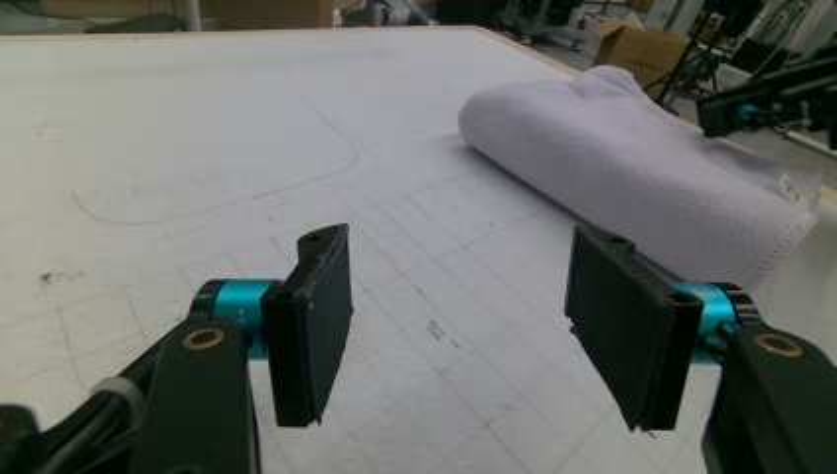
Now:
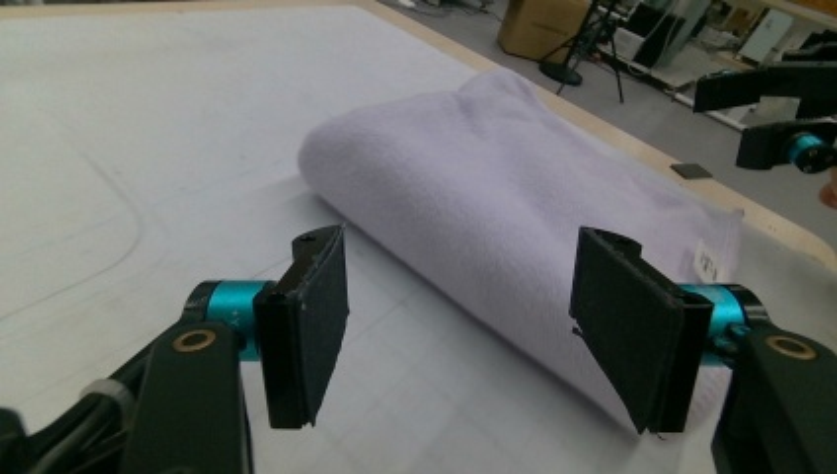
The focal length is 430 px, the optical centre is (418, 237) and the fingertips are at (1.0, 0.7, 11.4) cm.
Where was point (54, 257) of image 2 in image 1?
[311, 162]
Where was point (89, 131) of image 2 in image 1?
[313, 99]
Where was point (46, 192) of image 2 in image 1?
[298, 129]
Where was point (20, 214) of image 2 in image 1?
[287, 139]
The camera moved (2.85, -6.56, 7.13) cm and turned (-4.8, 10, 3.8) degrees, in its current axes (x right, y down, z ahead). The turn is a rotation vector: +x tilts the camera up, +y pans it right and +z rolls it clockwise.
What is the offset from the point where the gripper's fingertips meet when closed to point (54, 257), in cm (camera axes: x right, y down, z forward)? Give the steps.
Same point in image 1: (311, 162)
Lens distortion: small
Without the rotation = (311, 162) rotated by (4.8, -10, -3.8) degrees = (217, 129)
Parallax in x = 217 − 54 = 163 px
Pixels from centre = 217 − 418 = -201 px
Depth = (focal length × move right − pixels from centre × move ahead) / parallax = (430 × 2.85 − (-201) × 7.13) / 163 = (1225.5 − (-1433.13)) / 163 = 2658.63 / 163 = 16.3 cm
Right of the camera ≈ -14.0 cm
Down from the camera ≈ 0.8 cm
From the fingertips = (right, down, depth) − fingertips = (-14.0, 0.8, 16.3) − (1.0, 0.7, 11.4) = (-15.0, 0.1, 4.9) cm
Would the fingertips close on that exact spot? no
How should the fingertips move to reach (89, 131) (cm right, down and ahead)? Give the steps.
Same point in image 1: (313, 99)
Lens distortion: small
Without the rotation = (313, 99) rotated by (4.8, -10, -3.8) degrees = (213, 58)
Parallax in x = 213 − 89 = 124 px
Pixels from centre = 213 − 418 = -205 px
Depth = (focal length × move right − pixels from centre × move ahead) / parallax = (430 × 2.85 − (-205) × 7.13) / 124 = (1225.5 − (-1461.65)) / 124 = 2687.15 / 124 = 21.7 cm
Right of the camera ≈ -16.8 cm
Down from the camera ≈ -5.4 cm
From the fingertips = (right, down, depth) − fingertips = (-16.8, -5.4, 21.7) − (1.0, 0.7, 11.4) = (-17.8, -6.1, 10.3) cm
Would the fingertips close on that exact spot? no
